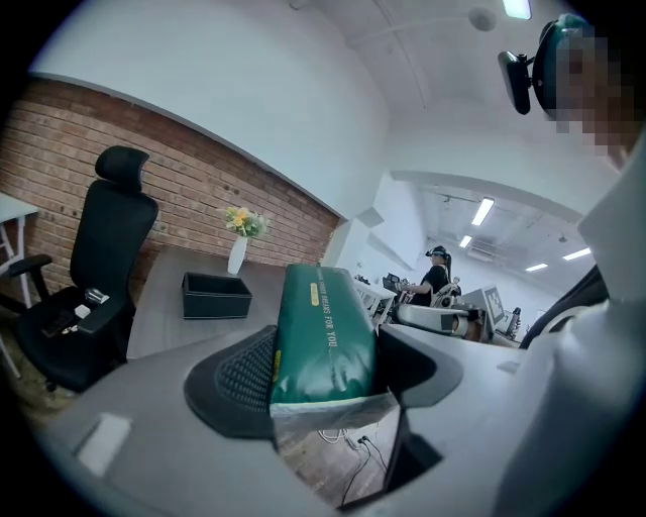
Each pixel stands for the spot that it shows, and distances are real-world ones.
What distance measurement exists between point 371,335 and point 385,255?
3.22 meters

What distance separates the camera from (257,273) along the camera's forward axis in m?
0.93

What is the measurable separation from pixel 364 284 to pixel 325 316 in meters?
2.17

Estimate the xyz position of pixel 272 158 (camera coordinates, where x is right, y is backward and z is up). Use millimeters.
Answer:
(-325, -816, 612)

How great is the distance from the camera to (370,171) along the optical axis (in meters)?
1.51

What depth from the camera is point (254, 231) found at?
2.365ft

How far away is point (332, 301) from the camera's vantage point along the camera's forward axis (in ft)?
0.35

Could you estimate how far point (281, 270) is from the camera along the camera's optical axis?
1.19 meters

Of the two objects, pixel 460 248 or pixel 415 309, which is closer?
pixel 415 309

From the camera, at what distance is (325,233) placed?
156.2cm

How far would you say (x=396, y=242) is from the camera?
9.069 feet

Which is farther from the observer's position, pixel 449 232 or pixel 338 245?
pixel 449 232

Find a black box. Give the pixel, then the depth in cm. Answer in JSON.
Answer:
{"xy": [215, 297], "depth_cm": 36.9}

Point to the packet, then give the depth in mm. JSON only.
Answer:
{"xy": [321, 339], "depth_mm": 84}

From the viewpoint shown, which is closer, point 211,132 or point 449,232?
point 211,132

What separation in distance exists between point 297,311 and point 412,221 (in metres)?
3.78

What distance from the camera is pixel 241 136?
25.49 inches

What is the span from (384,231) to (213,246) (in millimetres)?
2165

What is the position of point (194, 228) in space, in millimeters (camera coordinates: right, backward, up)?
(-777, -737, 170)
